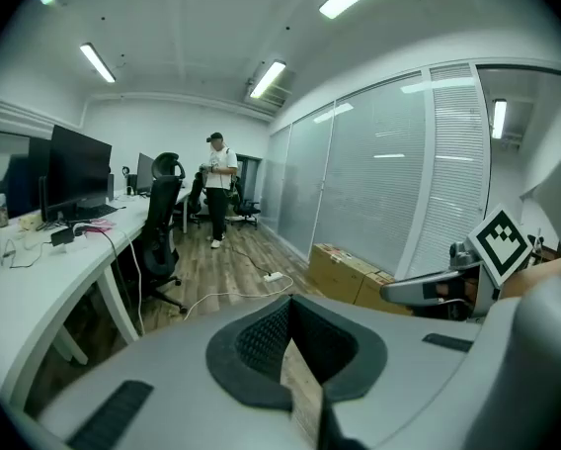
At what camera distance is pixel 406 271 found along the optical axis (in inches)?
38.37

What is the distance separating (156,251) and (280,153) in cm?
292.4

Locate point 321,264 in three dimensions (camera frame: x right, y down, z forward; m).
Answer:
(0.434, 0.423, 1.524)

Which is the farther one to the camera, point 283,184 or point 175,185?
point 283,184

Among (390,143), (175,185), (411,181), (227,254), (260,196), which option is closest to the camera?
(175,185)

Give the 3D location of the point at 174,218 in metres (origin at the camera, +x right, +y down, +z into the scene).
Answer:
(-2.426, -0.154, 3.024)

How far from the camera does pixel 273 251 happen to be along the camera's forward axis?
2.387 metres

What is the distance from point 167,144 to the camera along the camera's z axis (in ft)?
8.643

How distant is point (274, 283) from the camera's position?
1.586 metres

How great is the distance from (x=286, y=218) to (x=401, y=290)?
8.595 feet

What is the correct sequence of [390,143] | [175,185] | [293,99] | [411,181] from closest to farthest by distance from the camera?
[175,185]
[411,181]
[390,143]
[293,99]

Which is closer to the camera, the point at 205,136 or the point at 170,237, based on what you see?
the point at 170,237

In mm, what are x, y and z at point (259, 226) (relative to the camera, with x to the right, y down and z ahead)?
(-526, 49, 3669)

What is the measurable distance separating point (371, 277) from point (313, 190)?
1.417 m

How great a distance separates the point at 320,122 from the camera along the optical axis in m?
1.921

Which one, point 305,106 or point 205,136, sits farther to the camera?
point 205,136

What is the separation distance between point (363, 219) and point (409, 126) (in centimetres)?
98.6

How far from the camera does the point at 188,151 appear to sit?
9.540 ft

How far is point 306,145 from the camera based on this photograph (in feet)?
7.296

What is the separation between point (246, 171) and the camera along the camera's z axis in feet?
13.605

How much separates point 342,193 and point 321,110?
140.9cm

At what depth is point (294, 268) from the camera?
6.413 ft

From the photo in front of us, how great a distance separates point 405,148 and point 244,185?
3.928 metres
